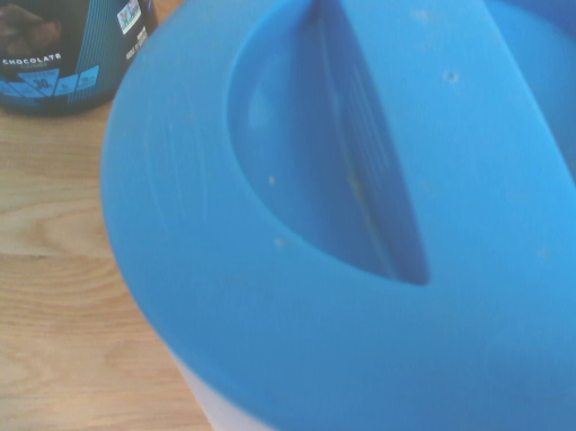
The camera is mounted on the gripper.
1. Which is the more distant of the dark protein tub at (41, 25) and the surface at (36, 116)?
surface at (36, 116)
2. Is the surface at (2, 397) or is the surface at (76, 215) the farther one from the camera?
surface at (76, 215)
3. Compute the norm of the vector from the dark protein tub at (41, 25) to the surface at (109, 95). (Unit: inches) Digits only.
2.7
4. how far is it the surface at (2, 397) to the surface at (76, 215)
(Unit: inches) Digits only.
4.3
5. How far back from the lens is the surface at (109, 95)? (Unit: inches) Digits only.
17.2
